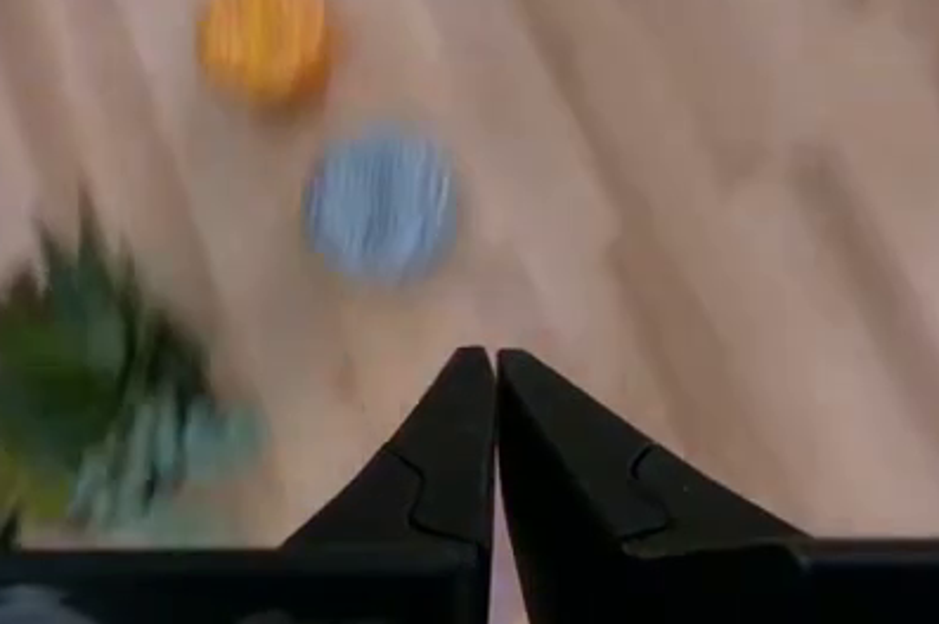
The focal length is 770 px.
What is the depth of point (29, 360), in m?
0.251
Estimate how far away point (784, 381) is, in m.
0.297
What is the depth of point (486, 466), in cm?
7.2
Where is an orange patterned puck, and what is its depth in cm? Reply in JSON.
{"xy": [266, 29], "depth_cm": 32.4}
